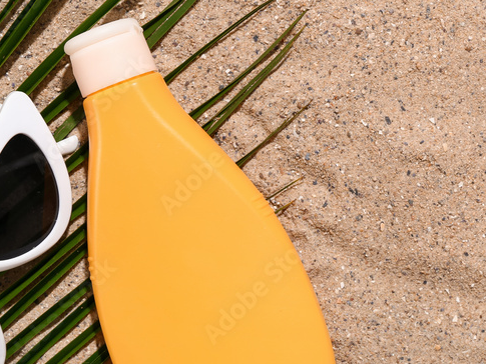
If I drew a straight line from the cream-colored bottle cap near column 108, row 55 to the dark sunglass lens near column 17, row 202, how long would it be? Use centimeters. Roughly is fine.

~7 cm.

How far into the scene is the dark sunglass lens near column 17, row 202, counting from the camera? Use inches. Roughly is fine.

~14 in.

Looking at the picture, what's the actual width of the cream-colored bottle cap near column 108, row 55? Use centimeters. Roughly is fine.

~3 cm.

